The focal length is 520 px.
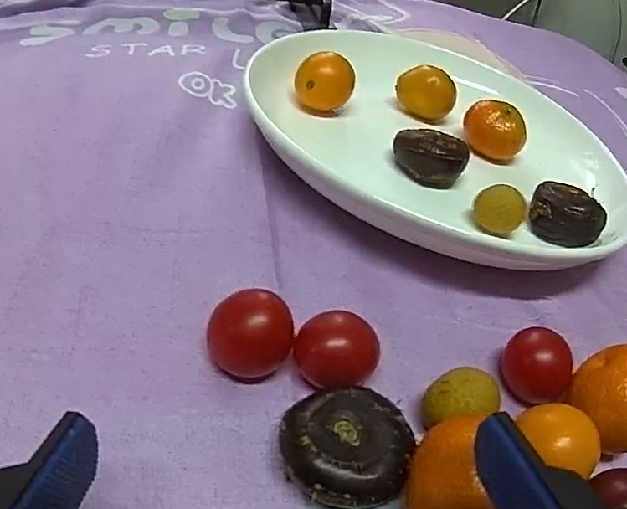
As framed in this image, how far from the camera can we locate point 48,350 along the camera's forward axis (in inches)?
6.40

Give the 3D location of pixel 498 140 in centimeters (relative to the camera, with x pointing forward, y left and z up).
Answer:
(30.4, -11.7, 7.2)

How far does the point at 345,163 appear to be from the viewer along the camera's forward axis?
27.7 cm

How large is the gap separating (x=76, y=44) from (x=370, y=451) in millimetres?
344

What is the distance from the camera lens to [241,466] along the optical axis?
0.495 feet

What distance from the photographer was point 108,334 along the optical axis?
6.85 inches

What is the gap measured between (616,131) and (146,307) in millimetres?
427

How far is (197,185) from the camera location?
9.54 inches

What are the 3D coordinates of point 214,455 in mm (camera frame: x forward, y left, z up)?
(152, 31, -63)

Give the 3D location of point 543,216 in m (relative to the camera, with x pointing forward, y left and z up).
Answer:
(0.257, -0.124, 0.021)

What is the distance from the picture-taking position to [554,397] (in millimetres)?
181

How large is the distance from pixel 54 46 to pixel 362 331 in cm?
31.5

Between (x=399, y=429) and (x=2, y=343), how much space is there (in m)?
0.14

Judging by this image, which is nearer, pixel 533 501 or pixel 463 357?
pixel 533 501

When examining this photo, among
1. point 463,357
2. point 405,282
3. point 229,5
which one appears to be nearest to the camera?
point 463,357

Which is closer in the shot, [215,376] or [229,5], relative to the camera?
[215,376]

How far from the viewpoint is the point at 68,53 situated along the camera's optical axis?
1.047 feet

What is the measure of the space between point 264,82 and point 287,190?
0.271 feet

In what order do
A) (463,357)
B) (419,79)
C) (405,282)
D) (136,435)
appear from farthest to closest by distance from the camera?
1. (419,79)
2. (405,282)
3. (463,357)
4. (136,435)

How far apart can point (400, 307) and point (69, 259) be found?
0.457 ft

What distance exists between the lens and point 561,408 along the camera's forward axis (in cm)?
15.5

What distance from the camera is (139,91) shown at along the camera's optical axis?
0.29 meters

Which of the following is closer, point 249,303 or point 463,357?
point 249,303
